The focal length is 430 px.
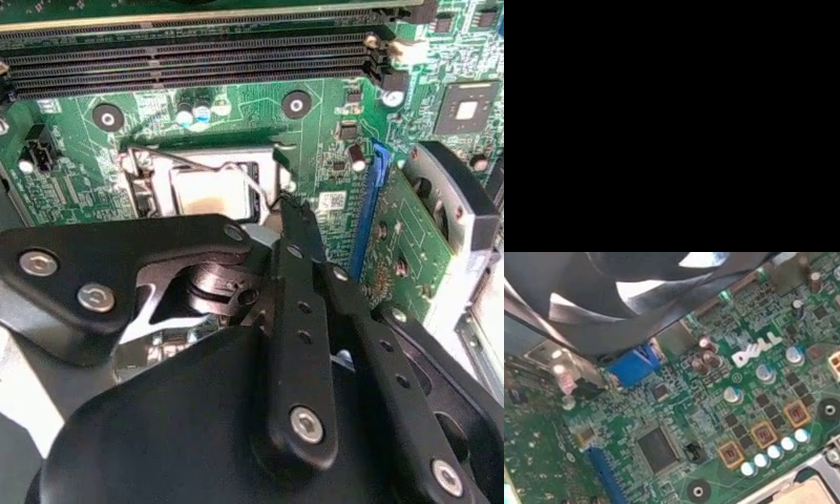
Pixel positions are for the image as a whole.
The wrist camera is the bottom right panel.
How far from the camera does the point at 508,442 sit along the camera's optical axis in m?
0.177

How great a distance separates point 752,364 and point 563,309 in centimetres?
10.2

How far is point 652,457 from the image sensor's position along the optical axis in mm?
227

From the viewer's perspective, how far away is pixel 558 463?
0.196 m

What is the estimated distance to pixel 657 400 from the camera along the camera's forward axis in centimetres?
23.4

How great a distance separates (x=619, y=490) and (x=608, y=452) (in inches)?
0.86

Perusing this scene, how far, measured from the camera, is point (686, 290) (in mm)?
181

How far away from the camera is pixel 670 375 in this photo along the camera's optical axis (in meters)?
0.235

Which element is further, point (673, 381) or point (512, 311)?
point (673, 381)

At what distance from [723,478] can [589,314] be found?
0.332 feet

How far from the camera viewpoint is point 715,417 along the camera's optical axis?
22.1 centimetres

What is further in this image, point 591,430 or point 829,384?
point 591,430

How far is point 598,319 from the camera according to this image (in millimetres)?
172

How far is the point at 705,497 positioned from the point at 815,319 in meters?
0.107

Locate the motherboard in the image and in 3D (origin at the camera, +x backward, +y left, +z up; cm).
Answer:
(748, 437), at (-21.0, -3.8, -3.0)

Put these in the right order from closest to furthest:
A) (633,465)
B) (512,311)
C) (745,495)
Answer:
(512,311)
(745,495)
(633,465)

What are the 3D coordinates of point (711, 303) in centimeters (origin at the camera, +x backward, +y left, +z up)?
(-23.0, -2.1, 3.9)

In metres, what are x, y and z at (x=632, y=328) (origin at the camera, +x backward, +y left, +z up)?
(-0.180, 0.015, 0.019)
